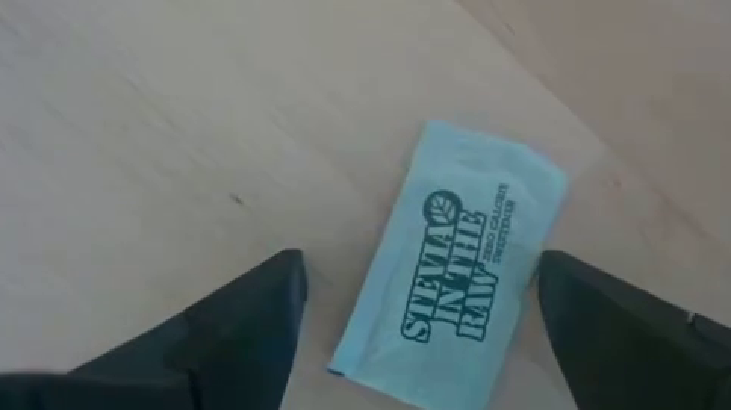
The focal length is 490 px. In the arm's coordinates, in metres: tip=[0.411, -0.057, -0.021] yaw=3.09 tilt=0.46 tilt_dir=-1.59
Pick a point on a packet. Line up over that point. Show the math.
Packet: at (465, 282)
Going straight down, the gripper lands at: (429, 281)
Offset right in the picture ≈ 0.006 m
Offset up in the picture ≈ 0.000 m
Picture right, in the arm's axes = (cos(yaw), sin(yaw)) = (cos(3.09), sin(3.09)) = (-0.999, 0.052)
Picture up, in the arm's axes = (-sin(yaw), cos(yaw)) = (-0.052, -0.999)
Move = offset right * picture right + offset up * picture up = 0.006 * (-0.999, 0.052) + 0.000 * (-0.052, -0.999) = (-0.006, 0.000) m
New position = tip + move = (0.411, -0.057) + (-0.006, 0.000) = (0.405, -0.057) m
Length of the move = sqrt((-0.006)^2 + 0.000^2) = 0.006 m
Lined up before moving (within 0.02 m)? 0.006 < 0.02, so yes
